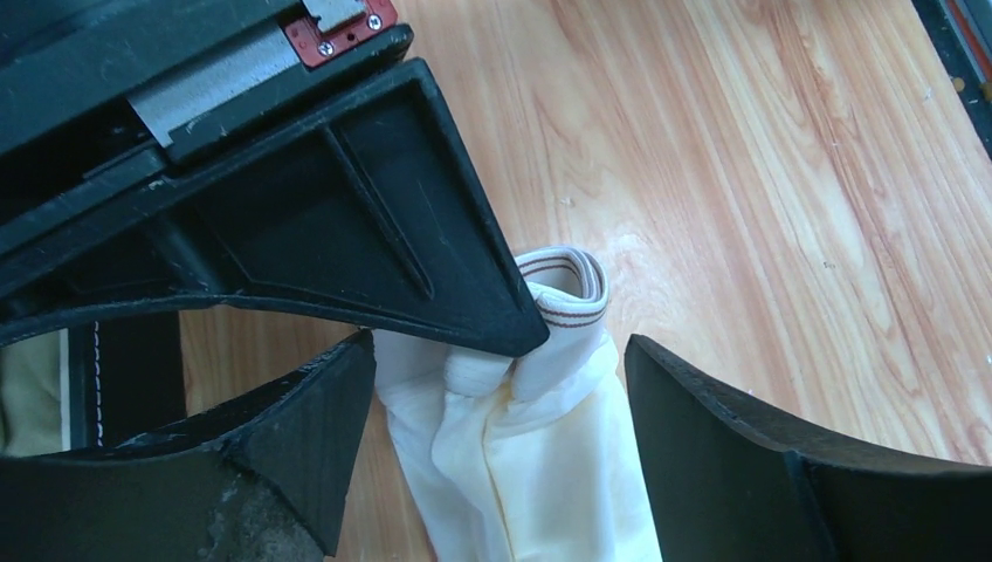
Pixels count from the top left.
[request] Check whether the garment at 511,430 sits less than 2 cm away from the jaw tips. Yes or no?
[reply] No.
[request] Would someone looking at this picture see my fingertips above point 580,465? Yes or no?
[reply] Yes.
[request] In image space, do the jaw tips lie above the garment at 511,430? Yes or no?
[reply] Yes.
